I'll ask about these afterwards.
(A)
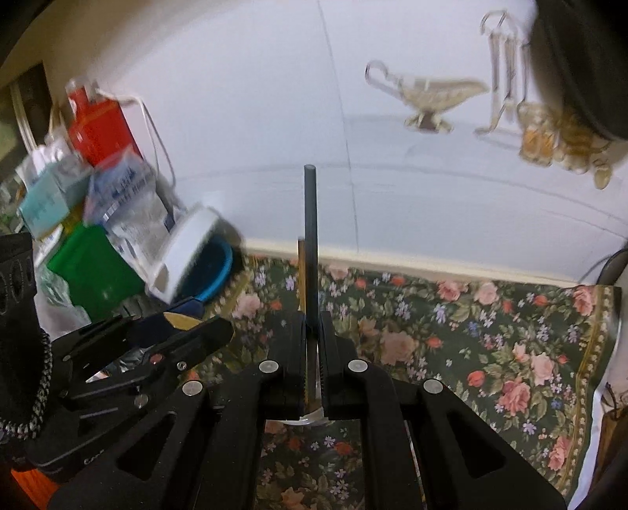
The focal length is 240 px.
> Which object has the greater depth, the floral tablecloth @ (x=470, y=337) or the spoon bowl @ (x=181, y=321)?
The floral tablecloth.
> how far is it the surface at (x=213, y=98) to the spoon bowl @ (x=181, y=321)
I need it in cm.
Approx. 29.9 cm.
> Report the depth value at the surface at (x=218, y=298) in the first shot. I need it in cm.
Approx. 42.9 cm.
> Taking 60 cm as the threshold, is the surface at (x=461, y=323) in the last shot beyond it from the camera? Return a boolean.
False
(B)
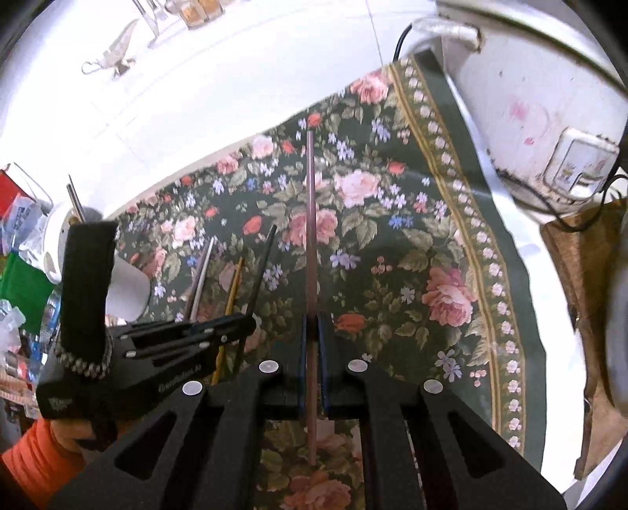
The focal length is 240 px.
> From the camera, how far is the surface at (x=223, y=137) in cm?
Approx. 34.8 cm.
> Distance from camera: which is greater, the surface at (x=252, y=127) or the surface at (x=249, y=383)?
The surface at (x=252, y=127).
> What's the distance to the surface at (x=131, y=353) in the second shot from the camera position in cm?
Approx. 10.7 cm.
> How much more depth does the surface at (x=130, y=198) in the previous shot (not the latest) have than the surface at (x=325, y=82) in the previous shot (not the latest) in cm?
Approx. 9.8 cm.
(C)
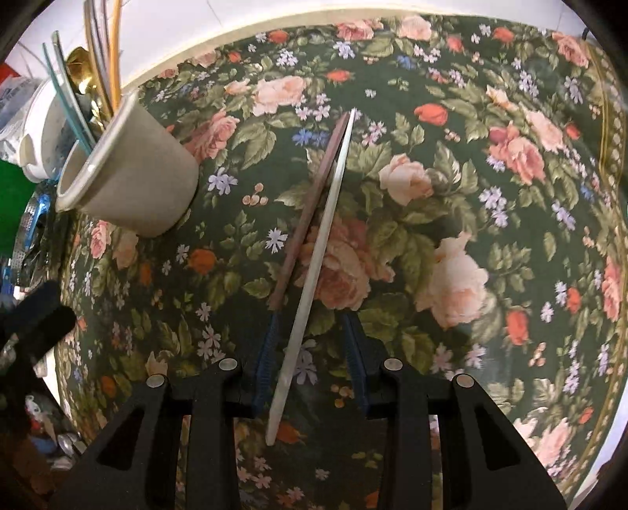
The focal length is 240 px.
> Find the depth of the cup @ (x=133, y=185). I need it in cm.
Approx. 11.9 cm.
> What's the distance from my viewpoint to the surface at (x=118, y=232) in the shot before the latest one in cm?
Approx. 44.4 cm.
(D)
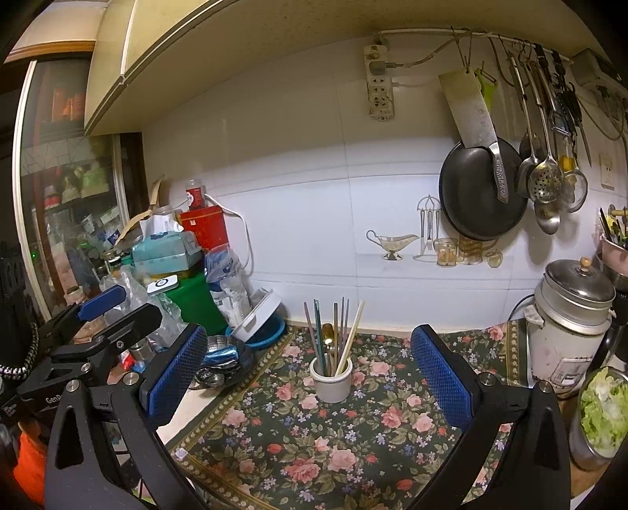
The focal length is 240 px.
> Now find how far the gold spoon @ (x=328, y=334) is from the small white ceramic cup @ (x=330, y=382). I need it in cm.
Approx. 11.9 cm.
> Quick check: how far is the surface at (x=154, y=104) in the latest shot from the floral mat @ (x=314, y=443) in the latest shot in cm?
Approx. 108.6 cm.
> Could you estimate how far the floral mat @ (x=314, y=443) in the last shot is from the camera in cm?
Approx. 38.2 cm.
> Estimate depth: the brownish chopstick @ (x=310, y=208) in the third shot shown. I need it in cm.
Approx. 14.7 cm.
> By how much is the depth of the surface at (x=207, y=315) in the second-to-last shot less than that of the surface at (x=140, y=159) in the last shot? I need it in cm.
69.2 cm.
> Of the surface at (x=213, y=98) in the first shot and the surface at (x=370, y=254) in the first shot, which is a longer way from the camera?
The surface at (x=370, y=254) in the first shot.
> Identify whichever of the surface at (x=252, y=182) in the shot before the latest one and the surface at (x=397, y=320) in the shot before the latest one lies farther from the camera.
The surface at (x=252, y=182) in the shot before the latest one.
